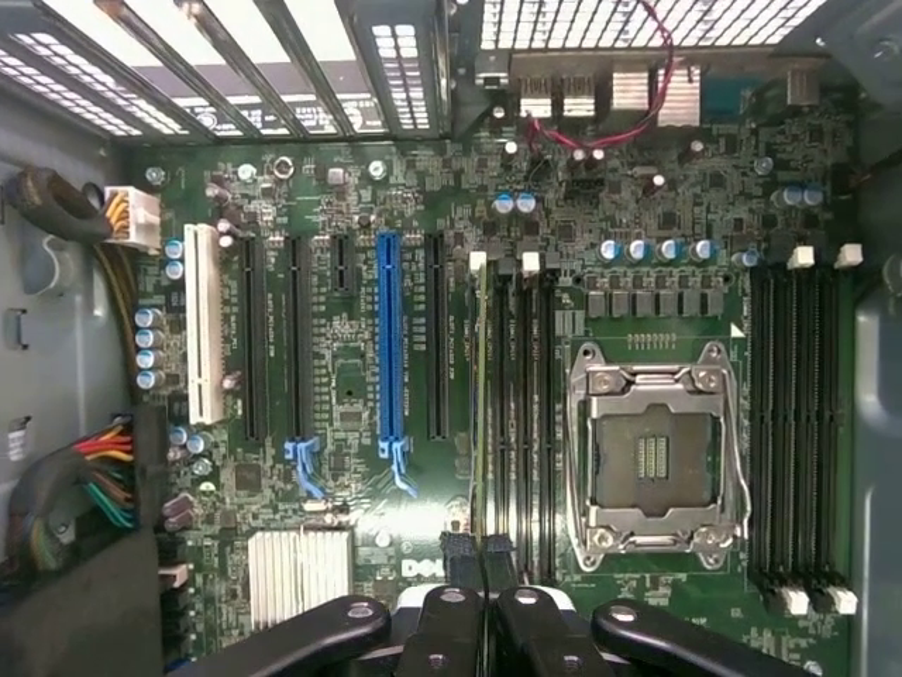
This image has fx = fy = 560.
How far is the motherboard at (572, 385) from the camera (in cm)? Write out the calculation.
Real size ≈ 31.6 cm
Opposite edges: (141, 385), (850, 385)
Size in pixels = 850 − 141 = 709 px
Distance = focal length × real size ÷ size in pixels = 560 × 31.6 ÷ 709 = 25.0 cm
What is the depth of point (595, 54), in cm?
21.0
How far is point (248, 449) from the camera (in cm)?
25.3
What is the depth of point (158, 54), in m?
0.168
